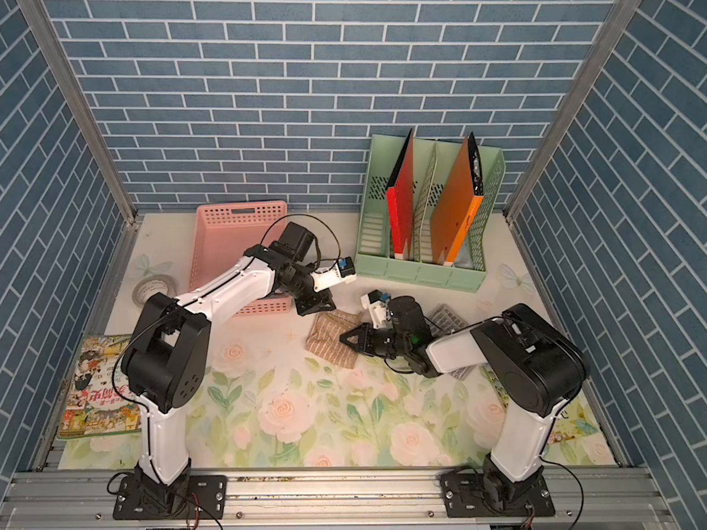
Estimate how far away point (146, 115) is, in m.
1.01
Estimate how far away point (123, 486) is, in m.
0.76
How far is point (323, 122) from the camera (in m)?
1.03
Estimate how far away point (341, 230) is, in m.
1.17
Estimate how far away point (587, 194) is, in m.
0.94
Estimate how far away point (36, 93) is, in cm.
84.1
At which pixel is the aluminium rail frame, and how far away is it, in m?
(46, 519), 0.733 m
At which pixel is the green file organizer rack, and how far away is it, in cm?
(433, 161), 105.1 cm
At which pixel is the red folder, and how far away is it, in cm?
(400, 188), 88.8 cm
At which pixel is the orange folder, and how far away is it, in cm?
(455, 209), 88.1 cm
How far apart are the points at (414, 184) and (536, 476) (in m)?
0.73
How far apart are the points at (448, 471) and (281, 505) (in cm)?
32.4
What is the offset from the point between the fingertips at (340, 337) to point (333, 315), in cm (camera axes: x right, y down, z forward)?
-1.3, -4.9, 3.4
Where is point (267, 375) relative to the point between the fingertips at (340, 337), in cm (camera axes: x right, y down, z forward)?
-16.9, 7.3, -4.9
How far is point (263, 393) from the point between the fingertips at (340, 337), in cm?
21.6
